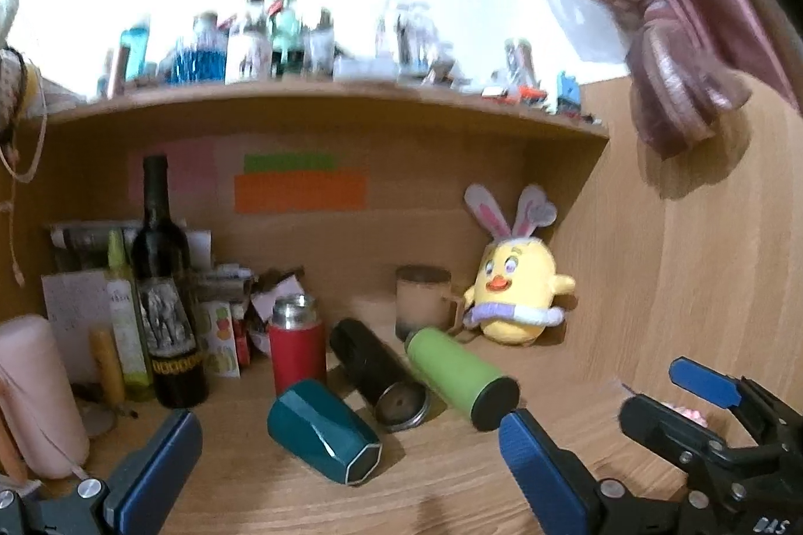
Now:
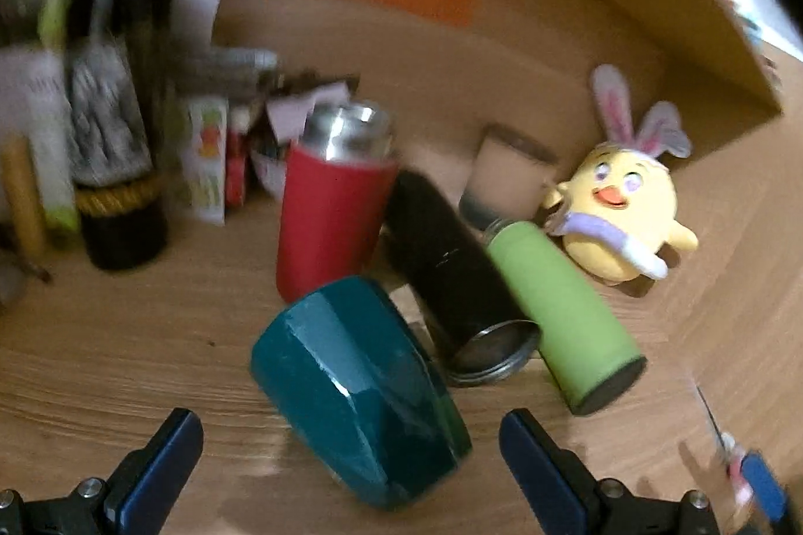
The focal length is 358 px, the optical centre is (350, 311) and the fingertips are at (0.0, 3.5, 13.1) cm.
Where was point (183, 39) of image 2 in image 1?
[197, 268]
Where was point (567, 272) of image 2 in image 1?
[452, 345]
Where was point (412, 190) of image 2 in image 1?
[350, 331]
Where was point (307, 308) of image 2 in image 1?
[287, 396]
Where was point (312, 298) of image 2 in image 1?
[289, 393]
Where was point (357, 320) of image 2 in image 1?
[310, 397]
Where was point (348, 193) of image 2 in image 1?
[302, 344]
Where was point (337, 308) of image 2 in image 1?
[301, 395]
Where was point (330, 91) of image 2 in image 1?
[286, 283]
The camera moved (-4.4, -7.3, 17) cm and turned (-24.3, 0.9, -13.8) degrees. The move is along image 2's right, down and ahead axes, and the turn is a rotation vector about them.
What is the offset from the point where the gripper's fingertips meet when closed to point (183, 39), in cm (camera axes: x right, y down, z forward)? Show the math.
In image 1: (197, 268)
Lens distortion: too large to triangulate
Estimated depth ≈ 18.2 cm
Right of the camera ≈ -12.1 cm
Down from the camera ≈ -19.8 cm
Offset = (right, down, depth) - fingertips = (-12.1, -19.8, 18.2) - (0.0, 3.5, 13.1) = (-12.1, -23.3, 5.1) cm
Between the fingers? no
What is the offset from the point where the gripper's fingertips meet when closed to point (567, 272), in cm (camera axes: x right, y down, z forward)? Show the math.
In image 1: (452, 345)
Lens distortion: too large to triangulate
Estimated depth ≈ 23.8 cm
Right of the camera ≈ 16.7 cm
Down from the camera ≈ -3.0 cm
Offset = (right, down, depth) - fingertips = (16.7, -3.0, 23.8) - (0.0, 3.5, 13.1) = (16.7, -6.5, 10.7) cm
Between the fingers? no
